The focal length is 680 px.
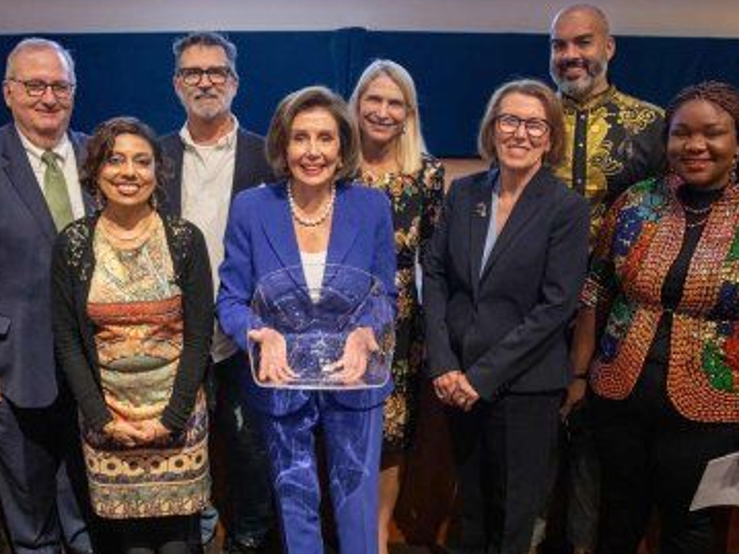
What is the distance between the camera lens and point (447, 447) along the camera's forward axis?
2.37 meters

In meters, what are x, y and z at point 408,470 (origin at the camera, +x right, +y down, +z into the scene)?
(0.13, 0.66, 2.38)

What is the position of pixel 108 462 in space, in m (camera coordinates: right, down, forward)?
(-0.69, 0.49, 1.79)

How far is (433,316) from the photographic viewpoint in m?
1.95

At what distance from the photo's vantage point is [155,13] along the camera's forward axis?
4896 mm

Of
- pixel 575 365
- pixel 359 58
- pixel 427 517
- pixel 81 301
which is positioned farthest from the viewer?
pixel 359 58

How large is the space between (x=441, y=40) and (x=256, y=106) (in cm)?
147

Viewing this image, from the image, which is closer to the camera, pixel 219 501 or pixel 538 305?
pixel 538 305

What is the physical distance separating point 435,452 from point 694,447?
84 cm

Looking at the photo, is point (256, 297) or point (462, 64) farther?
point (462, 64)

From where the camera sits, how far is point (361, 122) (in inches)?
81.0

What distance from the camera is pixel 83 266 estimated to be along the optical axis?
1681 millimetres

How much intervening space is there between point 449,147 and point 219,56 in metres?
3.54

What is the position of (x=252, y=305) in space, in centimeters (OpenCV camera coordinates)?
(-31, 8, 180)

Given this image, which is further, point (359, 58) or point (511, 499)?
point (359, 58)

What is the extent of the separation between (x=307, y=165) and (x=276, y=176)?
6.6 inches

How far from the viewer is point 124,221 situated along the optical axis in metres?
1.74

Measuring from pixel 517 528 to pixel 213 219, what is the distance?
1.26 meters

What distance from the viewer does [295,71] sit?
506 centimetres

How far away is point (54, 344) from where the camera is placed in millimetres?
1858

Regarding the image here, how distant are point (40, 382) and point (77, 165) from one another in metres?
0.64

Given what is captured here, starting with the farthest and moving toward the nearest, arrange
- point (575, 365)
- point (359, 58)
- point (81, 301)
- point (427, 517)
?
point (359, 58), point (427, 517), point (575, 365), point (81, 301)

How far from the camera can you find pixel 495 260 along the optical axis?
1819mm
